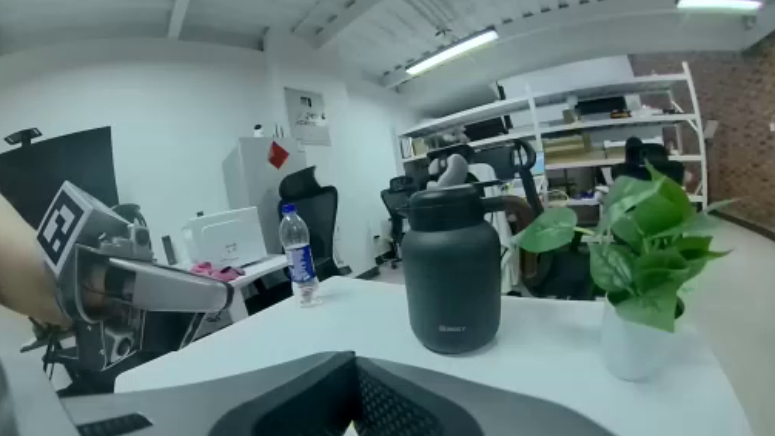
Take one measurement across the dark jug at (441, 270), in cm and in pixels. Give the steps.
True size ≈ 12.1 cm
Opposite edges: (405, 275), (500, 264)
Size in pixels = √((500 - 405)² + (275 - 264)²) = 96 px
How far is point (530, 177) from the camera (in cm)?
97.7
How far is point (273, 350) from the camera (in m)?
0.368
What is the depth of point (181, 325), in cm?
17.6
